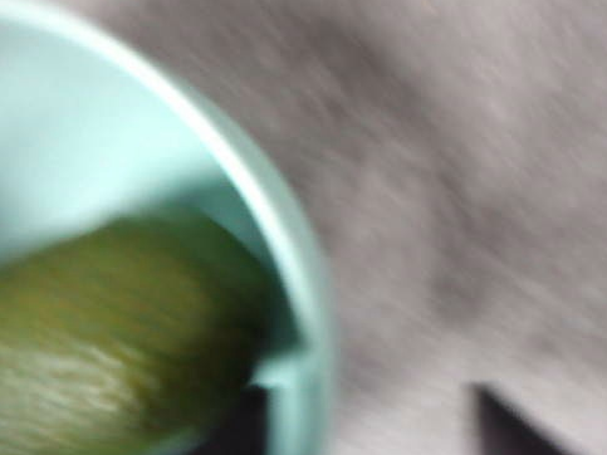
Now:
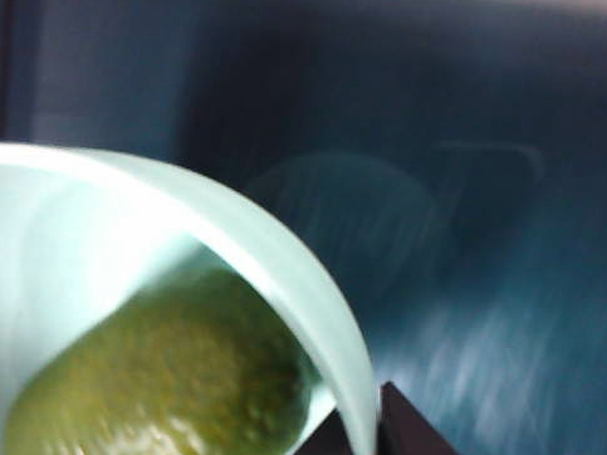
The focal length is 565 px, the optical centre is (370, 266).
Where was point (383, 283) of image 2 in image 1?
out of view
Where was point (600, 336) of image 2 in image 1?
out of view
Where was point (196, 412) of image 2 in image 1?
moved
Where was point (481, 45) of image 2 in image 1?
out of view
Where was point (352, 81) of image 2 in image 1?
out of view
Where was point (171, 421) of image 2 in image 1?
moved
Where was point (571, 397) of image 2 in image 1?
out of view
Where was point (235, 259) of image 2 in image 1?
moved
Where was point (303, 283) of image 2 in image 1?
moved
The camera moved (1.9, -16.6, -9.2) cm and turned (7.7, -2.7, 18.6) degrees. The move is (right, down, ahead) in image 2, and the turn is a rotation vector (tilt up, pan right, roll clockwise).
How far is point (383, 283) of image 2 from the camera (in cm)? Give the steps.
Same point in image 1: out of view, so can't triangulate
Estimated depth ≈ 19.3 cm
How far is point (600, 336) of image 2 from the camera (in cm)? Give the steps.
Same point in image 1: out of view, so can't triangulate
Estimated depth ≈ 18.3 cm
